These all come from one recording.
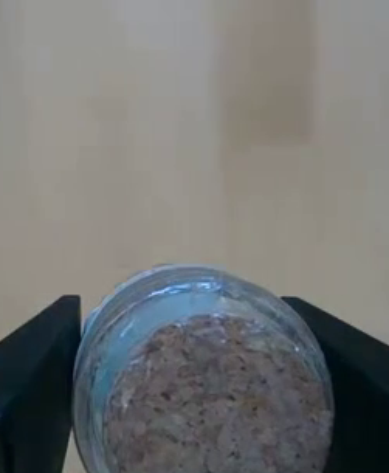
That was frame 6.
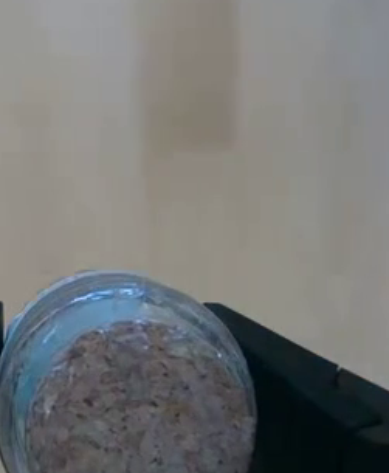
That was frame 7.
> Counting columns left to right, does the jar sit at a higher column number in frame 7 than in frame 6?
No.
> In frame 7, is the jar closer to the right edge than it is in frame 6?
No.
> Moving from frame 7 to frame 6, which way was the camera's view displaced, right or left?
Left.
